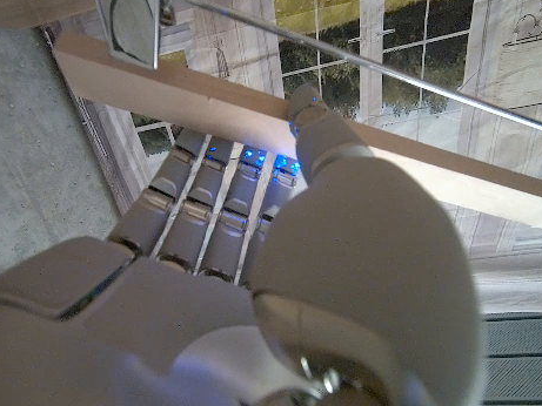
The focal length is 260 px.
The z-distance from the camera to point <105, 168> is 64.0 centimetres.
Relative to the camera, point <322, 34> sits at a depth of 52.8 centimetres.
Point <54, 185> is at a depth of 53.8 centimetres.
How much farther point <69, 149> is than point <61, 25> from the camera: 8.8 centimetres.
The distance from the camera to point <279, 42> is 53.2 centimetres.
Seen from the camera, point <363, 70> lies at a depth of 55.3 centimetres.
